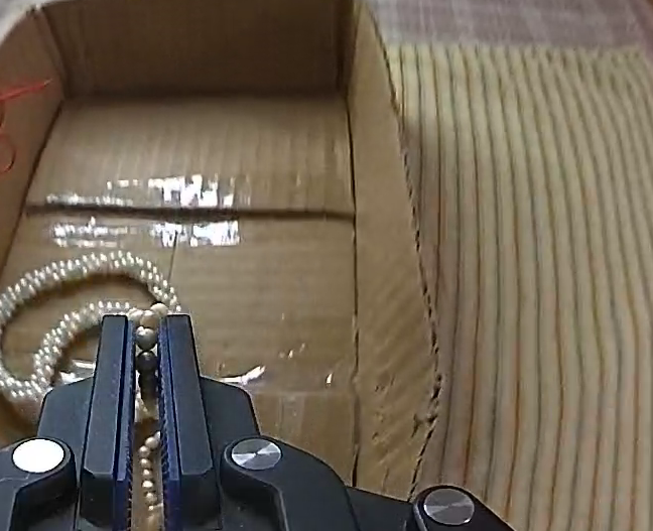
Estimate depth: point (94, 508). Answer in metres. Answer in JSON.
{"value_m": 0.074}
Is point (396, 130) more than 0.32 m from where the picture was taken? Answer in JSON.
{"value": false}
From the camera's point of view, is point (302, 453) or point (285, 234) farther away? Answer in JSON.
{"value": "point (285, 234)"}
